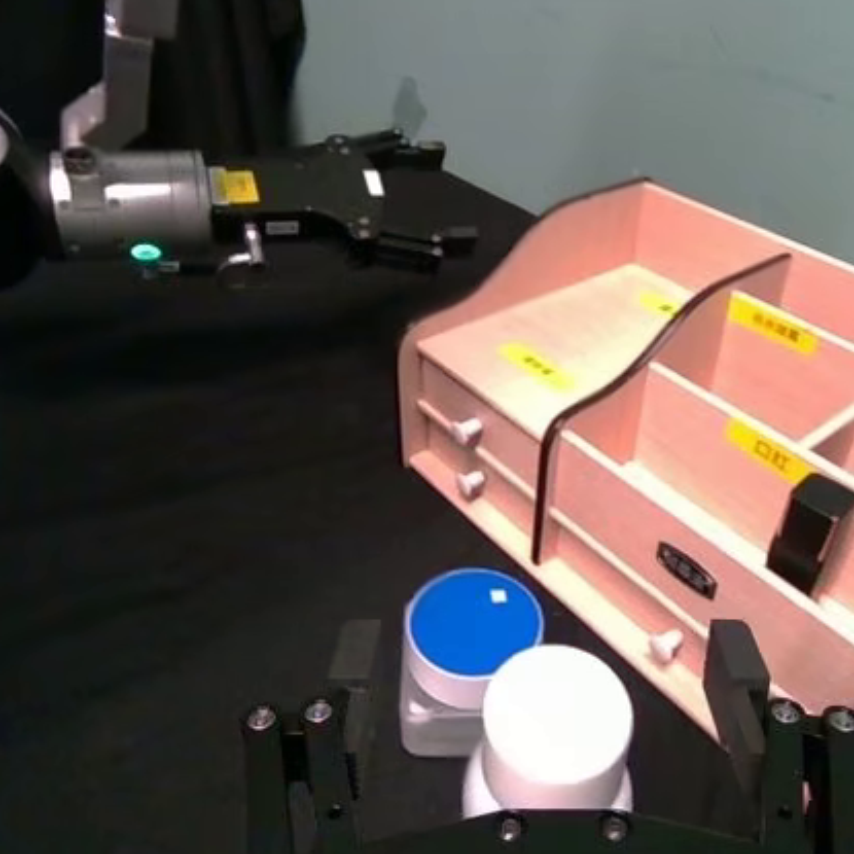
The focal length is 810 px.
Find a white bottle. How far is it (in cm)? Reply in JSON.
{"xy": [554, 727], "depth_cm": 18.5}
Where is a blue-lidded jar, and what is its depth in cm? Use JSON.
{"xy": [466, 645], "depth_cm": 30.8}
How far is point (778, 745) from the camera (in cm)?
13.1
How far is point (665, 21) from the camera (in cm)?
61.3
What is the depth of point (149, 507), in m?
0.440
